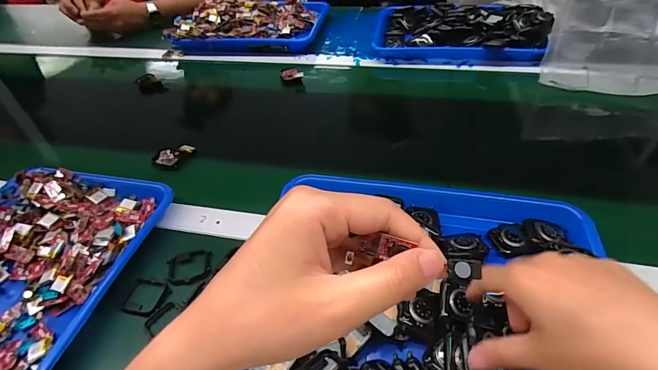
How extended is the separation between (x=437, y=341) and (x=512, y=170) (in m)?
1.578

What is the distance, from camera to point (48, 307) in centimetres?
40.4

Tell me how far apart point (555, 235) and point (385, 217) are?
0.950 ft

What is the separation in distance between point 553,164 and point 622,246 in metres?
1.034

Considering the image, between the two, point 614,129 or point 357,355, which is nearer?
point 357,355

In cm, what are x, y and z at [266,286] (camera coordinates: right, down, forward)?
(-2.5, 4.1, 15.5)

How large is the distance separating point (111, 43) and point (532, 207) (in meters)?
1.154

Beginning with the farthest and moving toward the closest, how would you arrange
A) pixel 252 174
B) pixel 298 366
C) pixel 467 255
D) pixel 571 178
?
1. pixel 571 178
2. pixel 252 174
3. pixel 467 255
4. pixel 298 366

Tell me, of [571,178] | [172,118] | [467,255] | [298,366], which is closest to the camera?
[298,366]

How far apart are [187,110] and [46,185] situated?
1.102 meters

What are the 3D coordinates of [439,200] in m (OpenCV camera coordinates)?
(0.126, 0.018, 0.428)

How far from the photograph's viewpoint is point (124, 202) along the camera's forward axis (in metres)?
0.478

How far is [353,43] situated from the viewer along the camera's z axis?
81.6cm

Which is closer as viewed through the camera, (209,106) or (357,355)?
(357,355)

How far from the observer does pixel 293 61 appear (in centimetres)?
76.5

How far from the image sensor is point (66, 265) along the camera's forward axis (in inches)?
16.23

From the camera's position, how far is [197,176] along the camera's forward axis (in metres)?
0.566

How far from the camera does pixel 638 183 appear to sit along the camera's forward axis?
1.619 meters

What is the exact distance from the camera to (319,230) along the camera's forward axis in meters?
0.161

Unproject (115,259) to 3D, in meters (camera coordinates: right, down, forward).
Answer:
(-0.231, 0.081, 0.413)

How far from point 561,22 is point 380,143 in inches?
23.75

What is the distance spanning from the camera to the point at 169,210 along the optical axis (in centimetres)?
47.3

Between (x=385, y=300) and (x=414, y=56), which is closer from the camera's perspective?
(x=385, y=300)
